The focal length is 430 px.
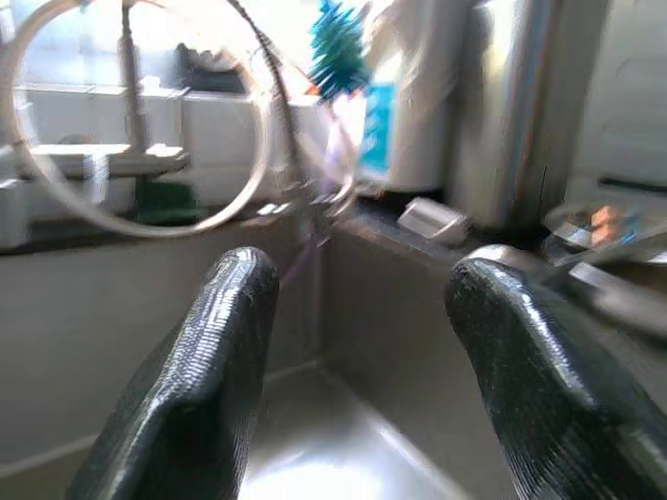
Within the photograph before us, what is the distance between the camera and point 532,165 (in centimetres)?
43.0

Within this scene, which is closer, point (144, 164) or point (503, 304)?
point (503, 304)

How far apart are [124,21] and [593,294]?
44.9 centimetres

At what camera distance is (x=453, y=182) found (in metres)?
0.488

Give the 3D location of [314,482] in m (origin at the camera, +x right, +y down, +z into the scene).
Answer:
(-0.023, 0.248, 0.429)

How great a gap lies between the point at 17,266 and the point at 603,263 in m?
0.481

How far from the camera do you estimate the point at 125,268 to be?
424mm

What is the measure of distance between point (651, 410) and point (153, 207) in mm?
456

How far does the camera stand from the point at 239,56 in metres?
0.426

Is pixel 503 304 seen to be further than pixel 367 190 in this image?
No

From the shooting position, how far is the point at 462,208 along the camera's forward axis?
1.565 ft

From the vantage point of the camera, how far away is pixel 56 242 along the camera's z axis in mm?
382

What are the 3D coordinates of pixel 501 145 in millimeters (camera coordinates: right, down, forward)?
(169, -98, 429)

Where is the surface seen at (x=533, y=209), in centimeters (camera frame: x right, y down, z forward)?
(20.8, -3.4, 44.5)

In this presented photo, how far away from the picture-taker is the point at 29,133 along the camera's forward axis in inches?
14.18

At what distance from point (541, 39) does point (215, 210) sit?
373 mm

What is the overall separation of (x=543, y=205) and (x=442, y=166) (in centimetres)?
12.1

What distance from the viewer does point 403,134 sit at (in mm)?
489

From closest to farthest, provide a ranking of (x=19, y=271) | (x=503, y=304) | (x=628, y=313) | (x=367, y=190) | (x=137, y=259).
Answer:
(x=503, y=304), (x=628, y=313), (x=19, y=271), (x=137, y=259), (x=367, y=190)

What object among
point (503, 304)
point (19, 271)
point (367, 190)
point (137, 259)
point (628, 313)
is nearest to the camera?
point (503, 304)

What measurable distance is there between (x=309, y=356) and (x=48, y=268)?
0.332m

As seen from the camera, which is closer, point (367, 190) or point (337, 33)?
point (337, 33)

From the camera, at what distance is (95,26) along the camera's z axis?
39.3 centimetres
